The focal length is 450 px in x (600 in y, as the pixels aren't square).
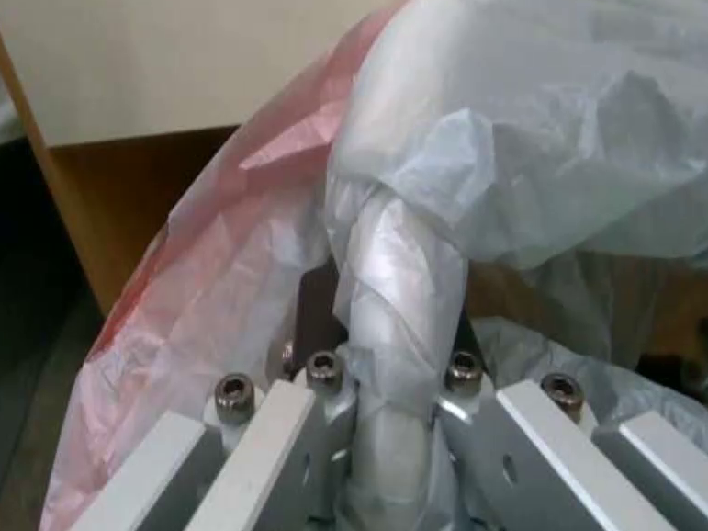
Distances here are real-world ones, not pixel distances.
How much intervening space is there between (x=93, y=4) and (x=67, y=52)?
0.039 meters

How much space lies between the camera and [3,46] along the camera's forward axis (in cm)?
30.5

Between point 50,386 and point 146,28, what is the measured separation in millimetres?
431

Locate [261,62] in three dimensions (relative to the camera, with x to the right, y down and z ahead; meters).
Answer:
(-0.063, -0.103, 0.299)

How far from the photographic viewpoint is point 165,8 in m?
0.284

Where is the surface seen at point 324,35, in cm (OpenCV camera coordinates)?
(-1.9, -11.2, 28.8)

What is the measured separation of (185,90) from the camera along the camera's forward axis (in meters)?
0.311

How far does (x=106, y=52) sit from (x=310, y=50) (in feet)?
0.477

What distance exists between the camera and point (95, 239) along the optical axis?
0.402m

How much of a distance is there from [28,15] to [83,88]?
0.047m

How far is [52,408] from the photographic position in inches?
20.91

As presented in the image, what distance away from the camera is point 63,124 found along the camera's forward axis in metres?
0.332

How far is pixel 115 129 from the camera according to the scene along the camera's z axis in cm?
33.0

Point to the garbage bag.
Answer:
[546,123]

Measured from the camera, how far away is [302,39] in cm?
28.9
